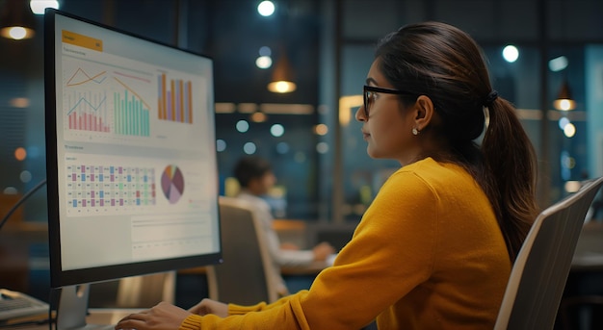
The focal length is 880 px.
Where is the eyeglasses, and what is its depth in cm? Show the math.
Location: (373, 91)
Opposite edges: (363, 98), (413, 94)
Size in the image = sqrt((413 - 363)^2 + (98 - 94)^2) = 50 px
True size ≈ 11.7 cm
Depth = focal length * true size / size in the image = 880 * 11.7 / 50 = 205.9 cm
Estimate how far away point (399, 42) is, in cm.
201.2
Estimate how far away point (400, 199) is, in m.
1.768
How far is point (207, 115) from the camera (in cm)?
230.3
